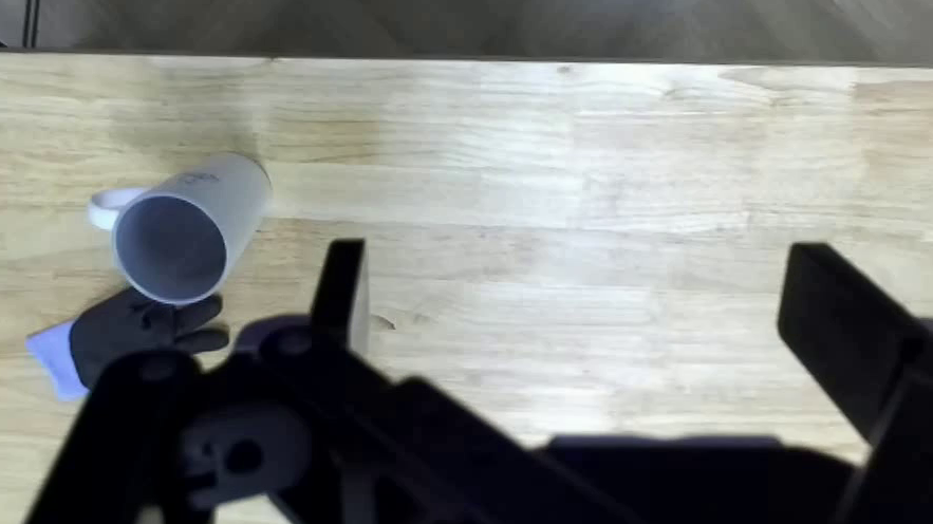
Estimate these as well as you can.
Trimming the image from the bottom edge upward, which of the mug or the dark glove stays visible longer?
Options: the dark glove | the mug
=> the mug
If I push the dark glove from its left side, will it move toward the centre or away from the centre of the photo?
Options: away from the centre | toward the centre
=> toward the centre
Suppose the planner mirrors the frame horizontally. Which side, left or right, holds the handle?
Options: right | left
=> right
